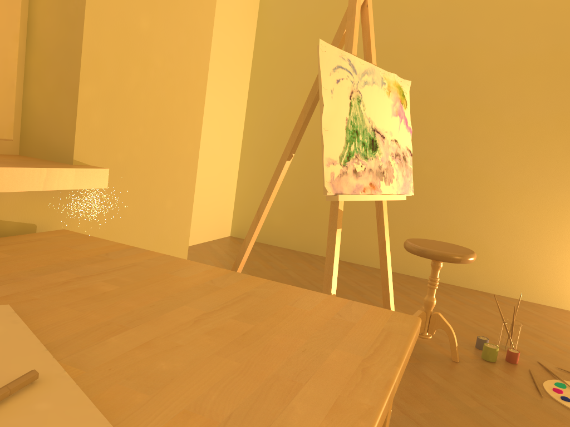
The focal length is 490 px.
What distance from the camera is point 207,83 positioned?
12.9ft

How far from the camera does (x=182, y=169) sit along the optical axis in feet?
4.39

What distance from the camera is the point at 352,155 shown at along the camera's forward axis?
8.18ft

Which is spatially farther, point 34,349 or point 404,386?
point 404,386

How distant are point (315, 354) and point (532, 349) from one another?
270cm

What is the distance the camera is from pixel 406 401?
6.45 feet

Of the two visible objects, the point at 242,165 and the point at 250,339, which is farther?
the point at 242,165

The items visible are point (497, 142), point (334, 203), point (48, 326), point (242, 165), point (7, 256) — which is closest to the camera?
point (48, 326)

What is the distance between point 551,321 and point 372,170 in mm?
1819

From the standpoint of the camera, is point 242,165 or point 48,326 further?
point 242,165

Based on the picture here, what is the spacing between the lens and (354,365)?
51 cm

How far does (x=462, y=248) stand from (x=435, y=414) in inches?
35.6

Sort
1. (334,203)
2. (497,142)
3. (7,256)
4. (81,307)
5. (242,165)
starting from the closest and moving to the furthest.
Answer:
(81,307) < (7,256) < (334,203) < (497,142) < (242,165)

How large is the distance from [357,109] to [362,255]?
201 cm

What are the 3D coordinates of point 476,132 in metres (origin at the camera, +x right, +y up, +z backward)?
(1.51, 0.64, -3.90)

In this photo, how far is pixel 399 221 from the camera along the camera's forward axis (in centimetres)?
417

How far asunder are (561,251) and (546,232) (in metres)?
0.17

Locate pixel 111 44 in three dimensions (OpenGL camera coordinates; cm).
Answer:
(-36, 35, -101)

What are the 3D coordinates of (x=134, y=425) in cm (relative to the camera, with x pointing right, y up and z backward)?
(-11, -15, -36)

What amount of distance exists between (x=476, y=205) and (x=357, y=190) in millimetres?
1835

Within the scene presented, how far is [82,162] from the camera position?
100cm

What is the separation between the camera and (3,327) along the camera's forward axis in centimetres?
47

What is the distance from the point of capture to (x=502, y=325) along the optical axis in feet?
8.85
